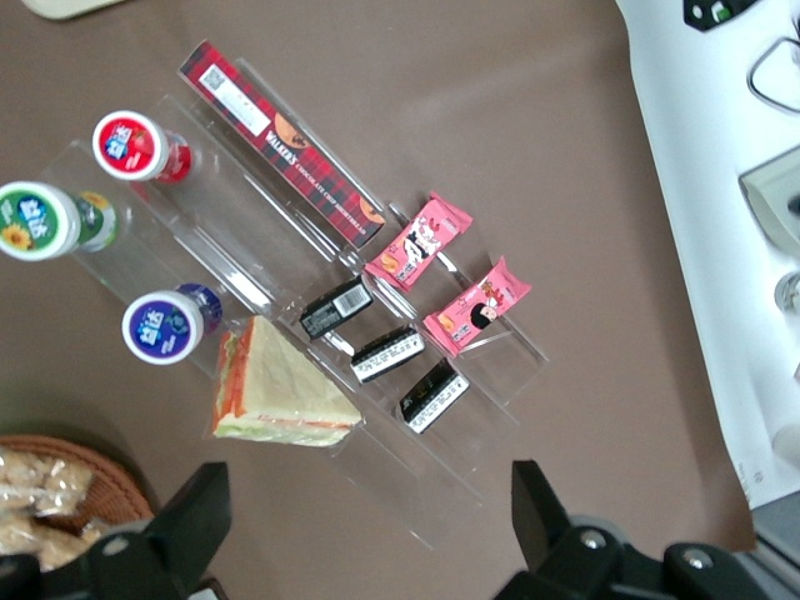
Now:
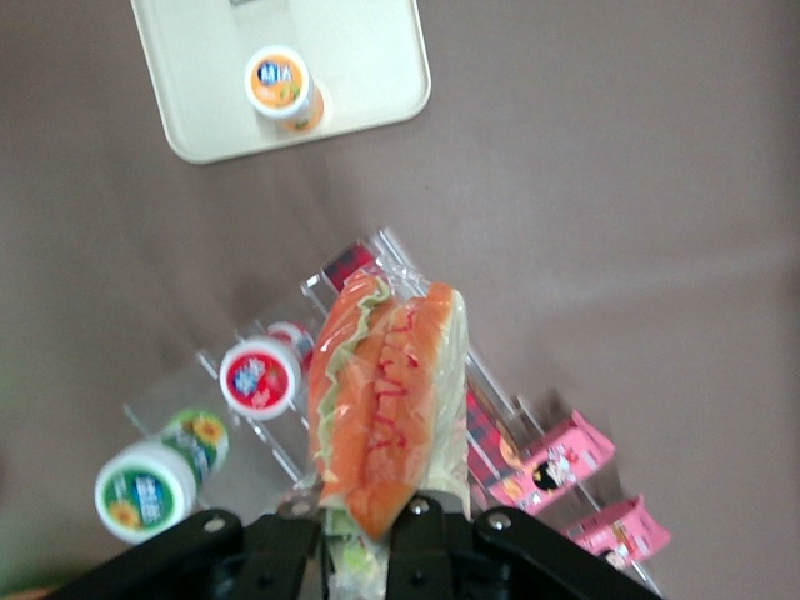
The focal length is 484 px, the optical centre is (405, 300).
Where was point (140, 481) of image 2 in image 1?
[25, 205]
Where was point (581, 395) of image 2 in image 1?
[444, 192]
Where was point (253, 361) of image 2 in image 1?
[121, 129]
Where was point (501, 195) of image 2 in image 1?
[342, 21]
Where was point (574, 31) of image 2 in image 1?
out of view
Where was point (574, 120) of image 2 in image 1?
out of view
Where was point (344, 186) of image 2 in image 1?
[201, 29]
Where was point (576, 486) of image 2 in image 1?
[456, 274]
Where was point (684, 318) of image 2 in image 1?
[517, 111]
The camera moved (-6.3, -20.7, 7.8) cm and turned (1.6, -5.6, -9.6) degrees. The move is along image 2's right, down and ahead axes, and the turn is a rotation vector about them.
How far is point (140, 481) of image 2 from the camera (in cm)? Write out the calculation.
Match in image 1: (25, 205)
Lens distortion: small
Without the rotation = (25, 205) rotated by (-1.6, 5.6, 9.6) degrees = (116, 171)
Shift in y = 171 - 481 = -310 px
Pixels from centre = 171 - 300 = -129 px
Depth = (focal length * move down - pixels from centre * move ahead) / shift = (484 * (-20.7) - (-129) * 7.8) / (-310) = (-10018.8 - (-1006.2)) / (-310) = -9012.6 / (-310) = 29.1 cm
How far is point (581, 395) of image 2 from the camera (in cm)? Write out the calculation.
Match in image 1: (444, 192)
Lens distortion: small
Without the rotation = (444, 192) rotated by (-1.6, 5.6, 9.6) degrees = (508, 217)
Shift in y = 217 - 395 = -178 px
Pixels from centre = 217 - 300 = -83 px
Depth = (focal length * move down - pixels from centre * move ahead) / shift = (484 * (-20.7) - (-83) * 7.8) / (-178) = (-10018.8 - (-647.4)) / (-178) = -9371.4 / (-178) = 52.6 cm
